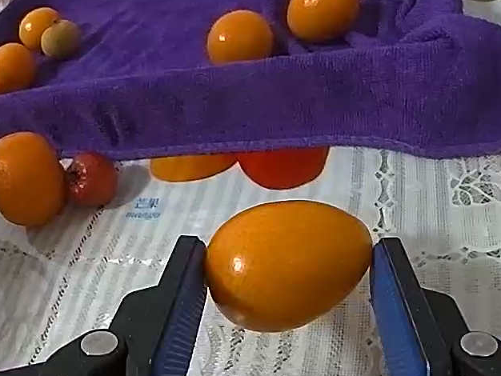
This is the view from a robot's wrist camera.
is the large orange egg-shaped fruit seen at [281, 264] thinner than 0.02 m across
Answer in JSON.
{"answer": false}
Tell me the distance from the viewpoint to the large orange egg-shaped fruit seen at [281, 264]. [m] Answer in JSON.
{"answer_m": 0.104}
